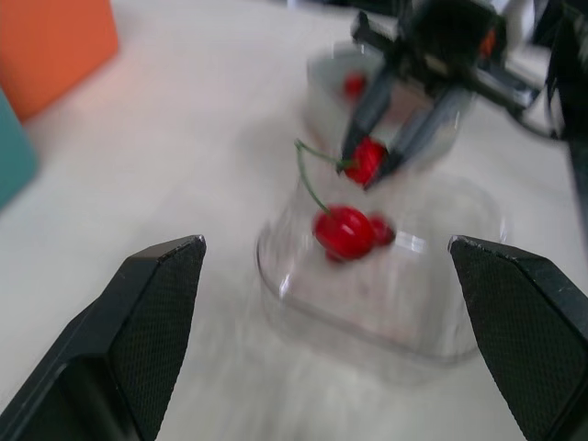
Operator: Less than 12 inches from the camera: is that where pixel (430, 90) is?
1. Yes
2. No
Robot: 1. Yes
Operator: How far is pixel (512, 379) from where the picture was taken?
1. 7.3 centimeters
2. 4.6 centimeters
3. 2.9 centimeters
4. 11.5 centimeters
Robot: 1. 7.3 centimeters
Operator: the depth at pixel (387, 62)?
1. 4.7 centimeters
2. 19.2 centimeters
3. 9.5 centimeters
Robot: 2. 19.2 centimeters
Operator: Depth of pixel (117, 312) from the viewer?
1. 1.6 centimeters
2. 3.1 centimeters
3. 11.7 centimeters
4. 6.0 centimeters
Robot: 4. 6.0 centimeters
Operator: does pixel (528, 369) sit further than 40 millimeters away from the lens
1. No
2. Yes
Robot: 2. Yes
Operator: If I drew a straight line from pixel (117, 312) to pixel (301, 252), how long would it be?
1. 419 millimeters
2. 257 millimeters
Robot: 2. 257 millimeters
